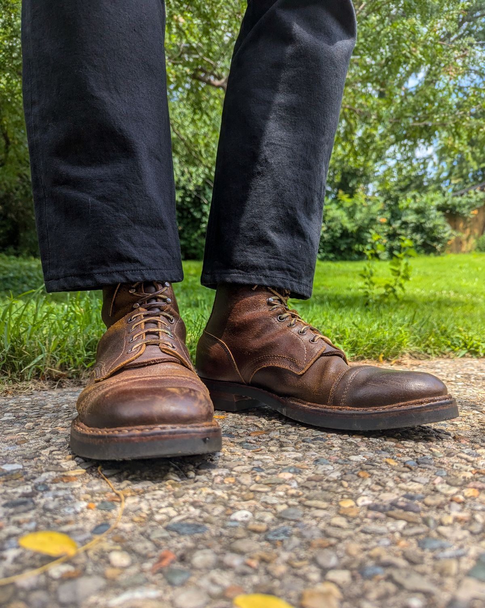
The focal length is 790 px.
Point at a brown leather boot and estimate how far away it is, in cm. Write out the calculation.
Pixel: (305, 370)
Opposite edges: (203, 333), (451, 418)
Size in the image = sqrt((451 - 203)^2 + (418 - 333)^2) = 262 px
Physical size ≈ 24.0 cm
Distance = focal length * physical size / size in the image = 790 * 24.0 / 262 = 72.4 cm
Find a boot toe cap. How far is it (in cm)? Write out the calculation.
Pixel: (143, 403)
Opposite edges: (78, 404), (211, 403)
Size in the image = sqrt((211 - 78)^2 + (404 - 403)^2) = 133 px
Physical size ≈ 10.2 cm
Distance = focal length * physical size / size in the image = 790 * 10.2 / 133 = 60.6 cm
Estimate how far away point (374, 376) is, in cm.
68.9
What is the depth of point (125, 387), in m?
0.614
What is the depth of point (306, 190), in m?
0.754
